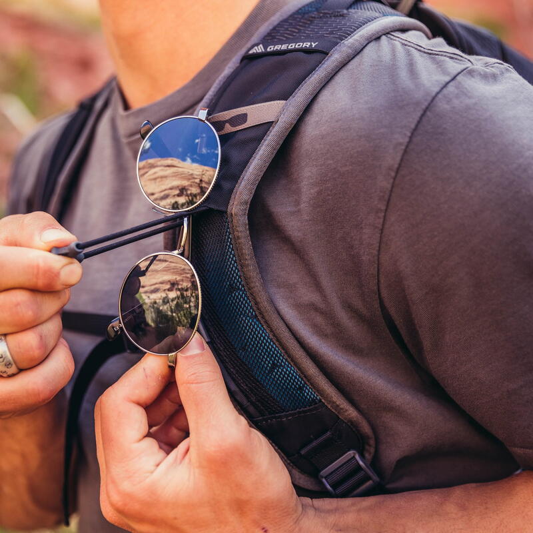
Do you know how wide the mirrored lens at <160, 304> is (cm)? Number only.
5.2
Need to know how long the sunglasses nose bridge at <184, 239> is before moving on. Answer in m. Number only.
0.021
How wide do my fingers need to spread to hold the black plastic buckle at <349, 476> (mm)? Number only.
31
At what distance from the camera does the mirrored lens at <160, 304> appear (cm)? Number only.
43.9
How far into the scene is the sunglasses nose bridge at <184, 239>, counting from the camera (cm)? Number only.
44.3
